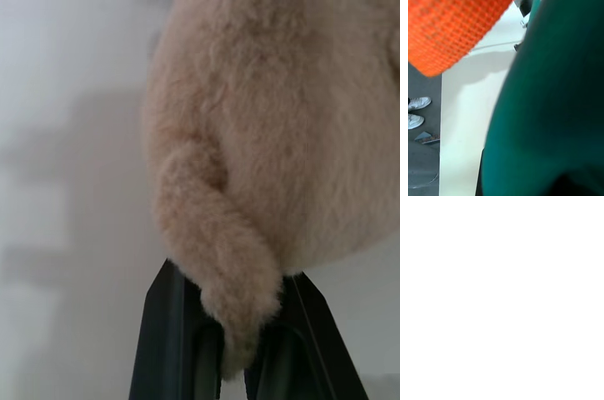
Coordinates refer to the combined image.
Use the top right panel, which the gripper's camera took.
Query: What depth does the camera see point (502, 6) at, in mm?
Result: Looks like 61 mm.
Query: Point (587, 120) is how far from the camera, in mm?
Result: That's 55 mm.
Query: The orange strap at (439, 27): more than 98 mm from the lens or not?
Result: No
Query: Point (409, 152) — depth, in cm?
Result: 36.0 cm, roughly.
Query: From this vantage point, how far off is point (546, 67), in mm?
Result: Depth: 56 mm.
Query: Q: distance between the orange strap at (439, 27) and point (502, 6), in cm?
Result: They're about 2.5 cm apart.
